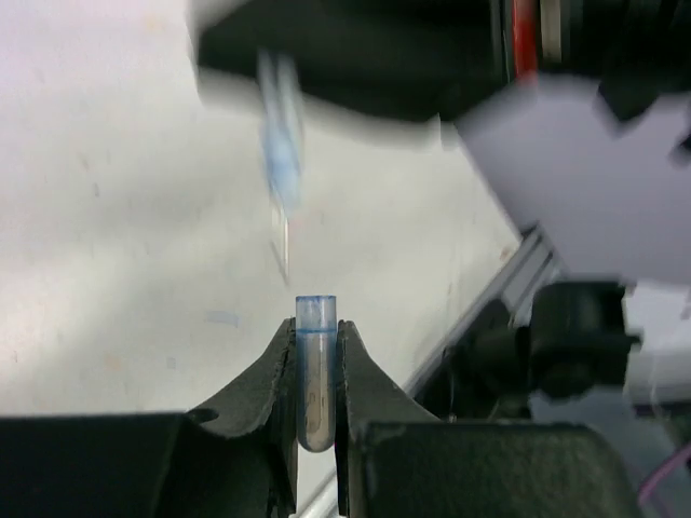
which of point (90,84) and point (567,435) does the camera see from farther away
Point (90,84)
which of point (87,121) and point (570,417) does the camera see from farther away
Point (570,417)
which of point (194,308) and point (227,183) does the camera see from farther away
Point (227,183)
Checking: how far is point (404,285) from my camera right now, in inches?
16.2in
